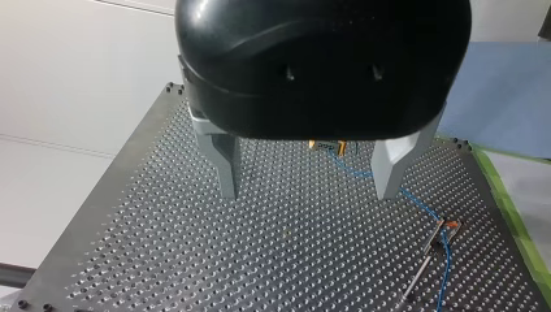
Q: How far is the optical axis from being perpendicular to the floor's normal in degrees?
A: 34
